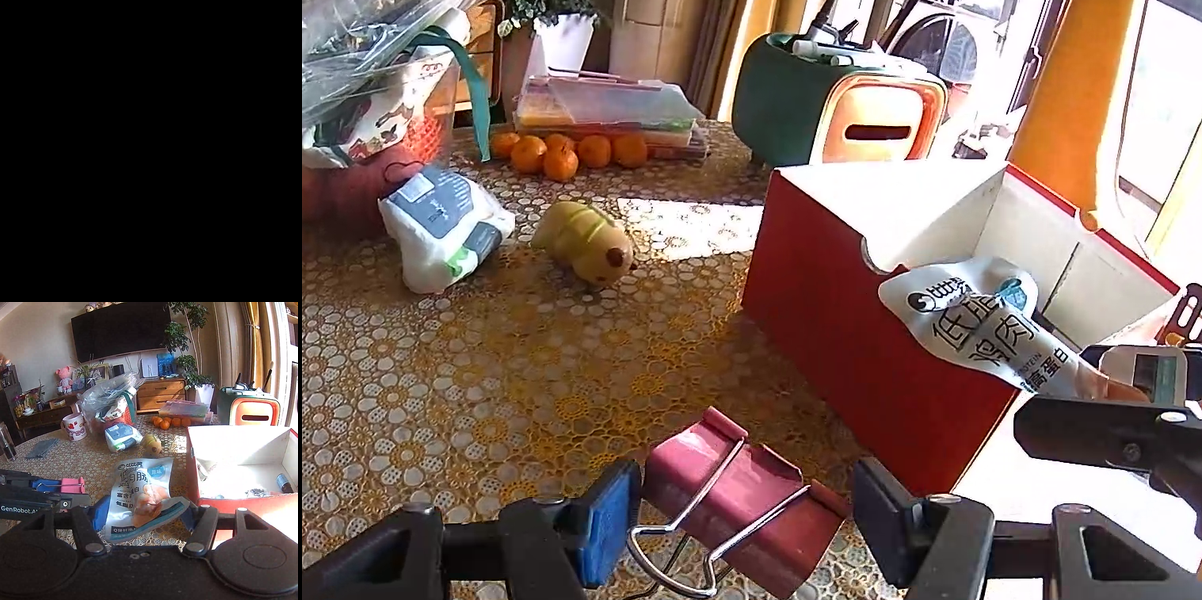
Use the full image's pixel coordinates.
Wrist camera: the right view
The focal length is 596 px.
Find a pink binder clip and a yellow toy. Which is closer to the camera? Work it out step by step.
Pink binder clip: at (737, 502), depth: about 13.9 cm
Yellow toy: at (587, 240), depth: about 39.3 cm
Comparison: 13.9 < 39.3
Closer: pink binder clip
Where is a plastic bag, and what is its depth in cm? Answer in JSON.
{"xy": [317, 51], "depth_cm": 32.3}
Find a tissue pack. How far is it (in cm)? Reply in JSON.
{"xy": [444, 225], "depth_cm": 35.8}
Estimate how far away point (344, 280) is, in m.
0.365
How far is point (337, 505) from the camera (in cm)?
23.6
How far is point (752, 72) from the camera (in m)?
0.578
